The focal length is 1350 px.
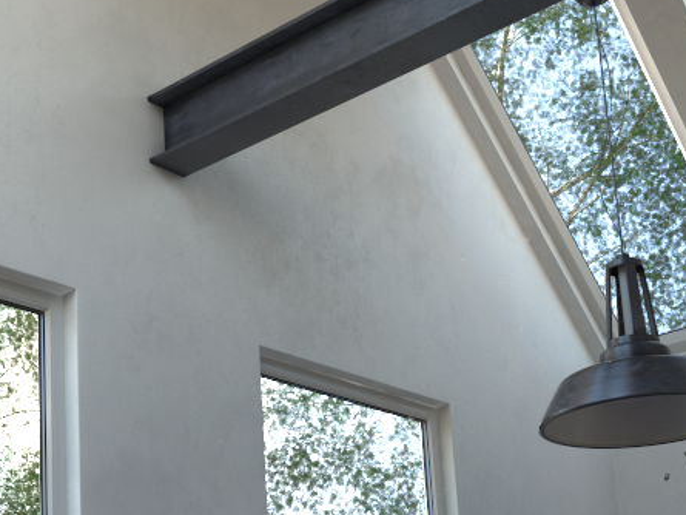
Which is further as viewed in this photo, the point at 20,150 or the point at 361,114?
the point at 361,114

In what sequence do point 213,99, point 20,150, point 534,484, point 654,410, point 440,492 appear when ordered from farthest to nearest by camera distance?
point 534,484
point 440,492
point 213,99
point 20,150
point 654,410

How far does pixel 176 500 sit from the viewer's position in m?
3.62

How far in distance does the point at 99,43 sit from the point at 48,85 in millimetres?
267

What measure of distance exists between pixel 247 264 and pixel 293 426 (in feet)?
1.71

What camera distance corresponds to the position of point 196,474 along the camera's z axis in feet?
12.2

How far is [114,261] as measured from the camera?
12.2ft

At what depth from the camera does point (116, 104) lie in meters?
3.92

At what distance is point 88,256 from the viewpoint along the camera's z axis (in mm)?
3653

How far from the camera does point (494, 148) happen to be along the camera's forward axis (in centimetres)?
544

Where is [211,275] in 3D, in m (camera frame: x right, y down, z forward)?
(-0.38, 0.06, 4.01)

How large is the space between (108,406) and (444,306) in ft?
5.68

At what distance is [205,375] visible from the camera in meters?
3.86

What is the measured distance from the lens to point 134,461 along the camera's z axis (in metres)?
3.55

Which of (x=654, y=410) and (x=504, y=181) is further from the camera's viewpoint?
(x=504, y=181)

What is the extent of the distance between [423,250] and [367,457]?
2.83 feet

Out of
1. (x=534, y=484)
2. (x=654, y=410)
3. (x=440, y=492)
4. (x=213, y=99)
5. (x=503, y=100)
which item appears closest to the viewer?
(x=654, y=410)

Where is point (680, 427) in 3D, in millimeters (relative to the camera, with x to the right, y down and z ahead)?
(740, 372, 2943)

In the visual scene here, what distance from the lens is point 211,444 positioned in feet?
12.5

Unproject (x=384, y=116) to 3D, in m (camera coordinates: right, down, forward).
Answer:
(0.16, -0.49, 4.99)

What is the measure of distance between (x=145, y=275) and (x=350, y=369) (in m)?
0.89

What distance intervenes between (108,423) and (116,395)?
3.4 inches

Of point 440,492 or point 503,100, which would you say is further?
point 503,100
